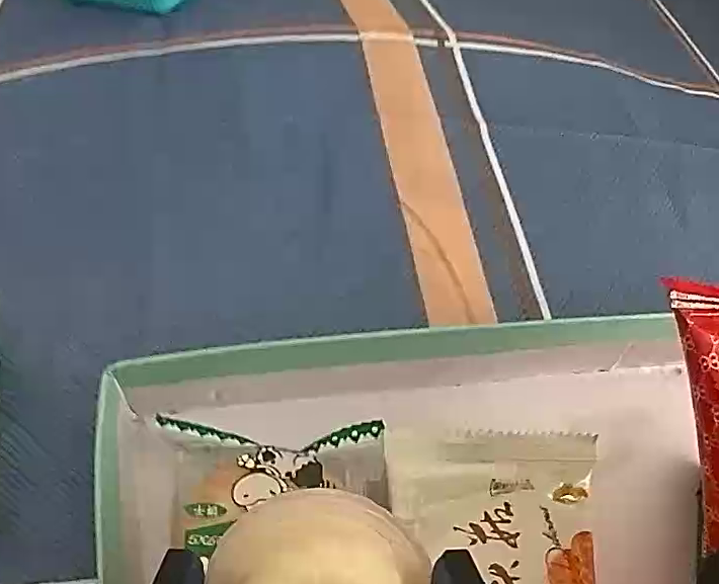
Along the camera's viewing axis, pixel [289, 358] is 16.4 centimeters out.
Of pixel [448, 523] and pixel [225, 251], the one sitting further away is pixel [225, 251].
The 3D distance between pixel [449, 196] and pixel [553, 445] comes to 10.7 centimeters.
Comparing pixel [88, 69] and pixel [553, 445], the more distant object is pixel [88, 69].
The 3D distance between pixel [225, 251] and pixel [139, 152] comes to 6.1 centimeters.
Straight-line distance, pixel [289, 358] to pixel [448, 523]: 6.1 centimeters.
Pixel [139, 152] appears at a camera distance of 22.8 centimeters.
